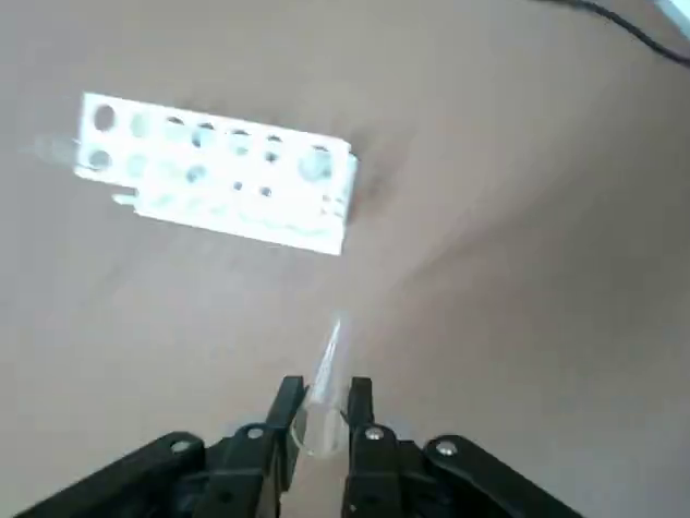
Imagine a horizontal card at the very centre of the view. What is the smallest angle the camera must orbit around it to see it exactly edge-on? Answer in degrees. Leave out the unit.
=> 82
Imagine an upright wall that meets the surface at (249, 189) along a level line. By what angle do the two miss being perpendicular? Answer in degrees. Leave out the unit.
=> 1
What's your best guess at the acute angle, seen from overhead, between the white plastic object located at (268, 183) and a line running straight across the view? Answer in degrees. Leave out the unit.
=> 11
